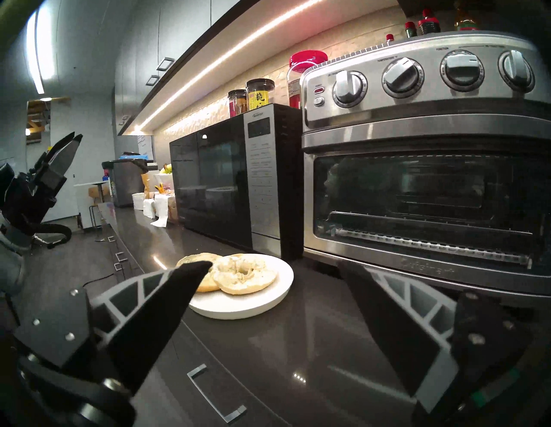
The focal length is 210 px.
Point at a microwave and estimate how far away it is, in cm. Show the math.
Pixel: (238, 171)
Endpoints: (235, 116), (239, 247)
Size in pixels = √((239 - 235)² + (247 - 116)²) = 131 px
Actual size ≈ 29.5 cm
Depth = focal length · actual size / size in pixels = 210 · 29.5 / 131 = 47.3 cm
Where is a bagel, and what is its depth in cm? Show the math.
Pixel: (240, 273)
Endpoints: (213, 280), (267, 268)
Size in pixels = √((267 - 213)² + (280 - 268)²) = 55 px
Actual size ≈ 9.0 cm
Depth = focal length · actual size / size in pixels = 210 · 9.0 / 55 = 34.4 cm
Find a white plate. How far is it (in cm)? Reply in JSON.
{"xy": [217, 304], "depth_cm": 28.5}
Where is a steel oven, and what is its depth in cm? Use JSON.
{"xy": [433, 193], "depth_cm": 23.1}
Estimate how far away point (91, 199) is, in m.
3.832
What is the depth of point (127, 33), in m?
1.207
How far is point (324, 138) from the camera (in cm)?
26.0
